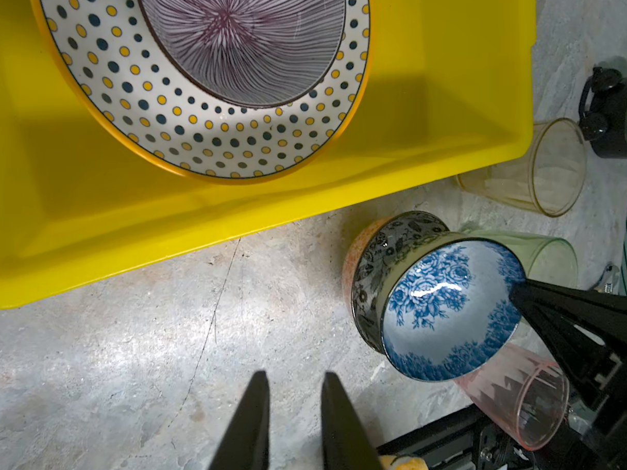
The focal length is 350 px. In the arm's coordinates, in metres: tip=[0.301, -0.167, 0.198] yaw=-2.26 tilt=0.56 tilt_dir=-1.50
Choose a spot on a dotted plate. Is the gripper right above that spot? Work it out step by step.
Dotted plate: pixel (193, 134)
Spot straight below the gripper: (187, 238)
Offset right in the image ≈ -0.002 m
Offset up in the image ≈ 0.071 m
Image right, in the arm's axes = (cos(yaw), sin(yaw)) = (cos(-2.26), sin(-2.26)) = (-0.636, -0.772)
Image up, in the arm's axes = (-sin(yaw), cos(yaw)) = (0.772, -0.636)
Move = offset right · image right + offset up · image up = -0.002 · (-0.636, -0.772) + 0.071 · (0.772, -0.636) = (0.056, -0.044) m
Goal = tip + move = (0.301, -0.167) + (0.056, -0.044) = (0.357, -0.211) m
Length of the move = √(0.056² + (-0.044)²) = 0.071 m
Lined up (within 0.02 m)? 0.071 ≥ 0.02, so no
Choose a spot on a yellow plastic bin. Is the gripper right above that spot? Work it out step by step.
Yellow plastic bin: pixel (52, 211)
Spot straight below the gripper: (187, 238)
Offset right in the image ≈ -0.084 m
Offset up in the image ≈ 0.025 m
Image right, in the arm's axes = (cos(yaw), sin(yaw)) = (cos(-2.26), sin(-2.26)) = (-0.636, -0.772)
Image up, in the arm's axes = (-sin(yaw), cos(yaw)) = (0.772, -0.636)
Move = offset right · image right + offset up · image up = -0.084 · (-0.636, -0.772) + 0.025 · (0.772, -0.636) = (0.073, 0.049) m
Goal = tip + move = (0.301, -0.167) + (0.073, 0.049) = (0.374, -0.118) m
Length of the move = √(0.073² + 0.049²) = 0.088 m
Lined up (within 0.02 m)? 0.088 ≥ 0.02, so no
